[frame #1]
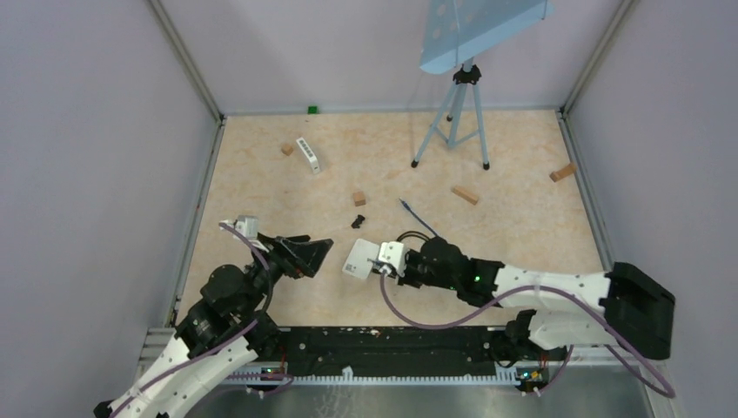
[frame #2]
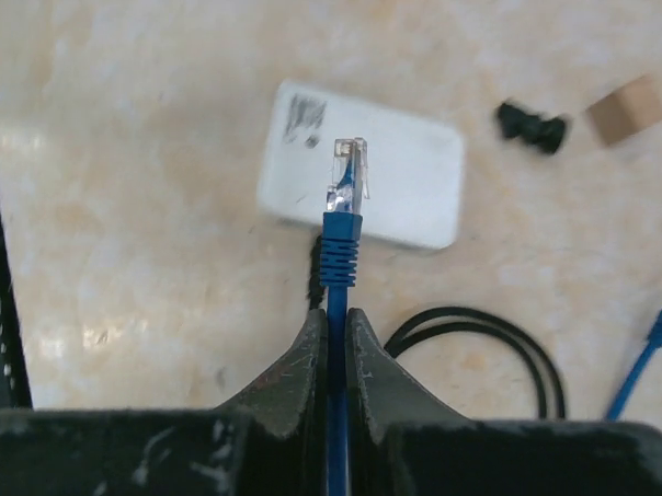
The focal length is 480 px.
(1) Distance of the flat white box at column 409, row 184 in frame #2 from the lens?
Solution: 24.1 cm.
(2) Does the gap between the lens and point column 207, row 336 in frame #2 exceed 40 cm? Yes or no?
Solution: No.
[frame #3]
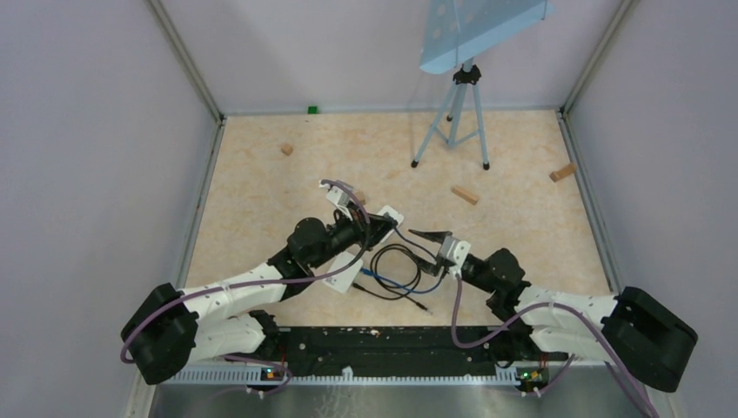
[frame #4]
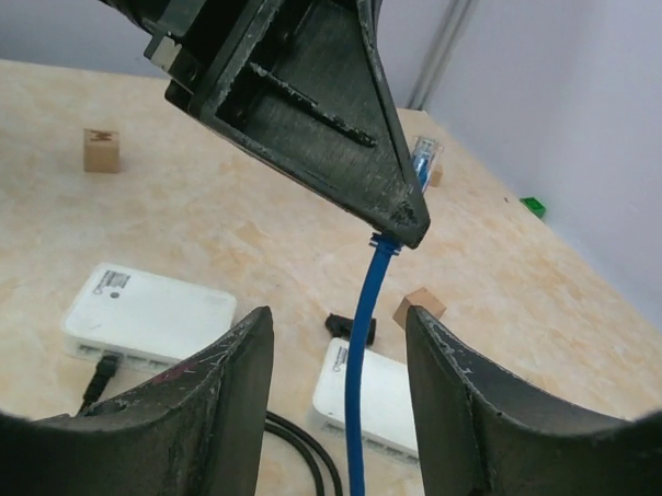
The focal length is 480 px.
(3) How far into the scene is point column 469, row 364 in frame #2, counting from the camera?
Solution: 25.5 cm.
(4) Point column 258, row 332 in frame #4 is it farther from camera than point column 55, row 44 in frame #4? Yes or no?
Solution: No.
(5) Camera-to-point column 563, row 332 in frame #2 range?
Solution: 27.2 cm.
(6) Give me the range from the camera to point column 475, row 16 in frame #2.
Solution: 30.0 cm.
